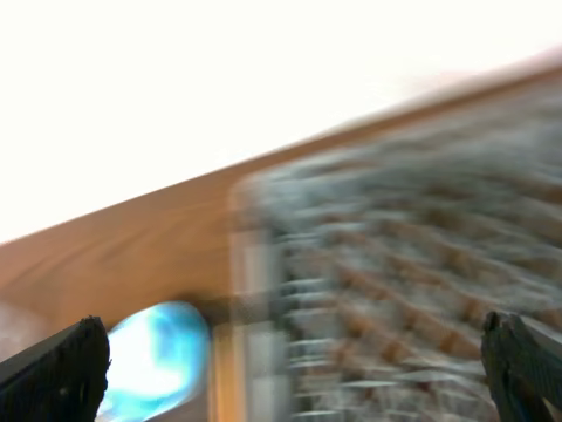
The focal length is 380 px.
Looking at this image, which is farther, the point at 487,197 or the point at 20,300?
the point at 20,300

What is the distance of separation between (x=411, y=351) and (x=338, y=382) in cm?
7.7

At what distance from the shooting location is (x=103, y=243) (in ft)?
2.027

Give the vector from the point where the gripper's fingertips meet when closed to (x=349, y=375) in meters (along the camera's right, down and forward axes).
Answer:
(0.066, 0.127, 0.278)

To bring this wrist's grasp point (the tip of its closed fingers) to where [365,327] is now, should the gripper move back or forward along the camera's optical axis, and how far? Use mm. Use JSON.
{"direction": "forward", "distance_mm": 296}

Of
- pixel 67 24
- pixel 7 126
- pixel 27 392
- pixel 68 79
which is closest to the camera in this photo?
pixel 27 392

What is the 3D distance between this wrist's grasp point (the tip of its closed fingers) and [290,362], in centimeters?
27.5

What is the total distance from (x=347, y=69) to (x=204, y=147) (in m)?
0.224

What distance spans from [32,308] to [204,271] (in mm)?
315

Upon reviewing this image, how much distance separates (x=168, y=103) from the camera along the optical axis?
1.567ft

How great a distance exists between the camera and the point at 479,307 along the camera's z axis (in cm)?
36.1

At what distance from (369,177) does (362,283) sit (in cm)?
11.7

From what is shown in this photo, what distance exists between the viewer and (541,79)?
0.469m

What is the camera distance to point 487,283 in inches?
14.51

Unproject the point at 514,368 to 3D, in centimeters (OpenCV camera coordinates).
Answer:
(4.9, 3.3, 7.9)

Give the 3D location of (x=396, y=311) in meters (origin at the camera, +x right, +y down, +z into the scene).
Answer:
(0.119, 0.103, 0.390)

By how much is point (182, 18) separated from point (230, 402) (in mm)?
411

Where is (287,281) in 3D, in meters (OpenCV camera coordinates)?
(0.007, 0.077, 0.414)

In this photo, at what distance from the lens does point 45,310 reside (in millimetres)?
593

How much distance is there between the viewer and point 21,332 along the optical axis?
1.864 feet

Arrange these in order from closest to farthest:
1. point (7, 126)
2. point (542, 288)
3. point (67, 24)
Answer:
point (542, 288) → point (67, 24) → point (7, 126)

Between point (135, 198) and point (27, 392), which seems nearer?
point (27, 392)

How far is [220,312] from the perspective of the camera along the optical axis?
475 mm

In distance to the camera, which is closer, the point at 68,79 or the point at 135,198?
the point at 68,79

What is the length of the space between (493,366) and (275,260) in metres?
0.327

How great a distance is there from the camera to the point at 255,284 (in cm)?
47.8

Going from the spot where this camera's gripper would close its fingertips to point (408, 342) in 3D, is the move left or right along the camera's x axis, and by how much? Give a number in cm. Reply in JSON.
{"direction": "right", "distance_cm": 12.3}
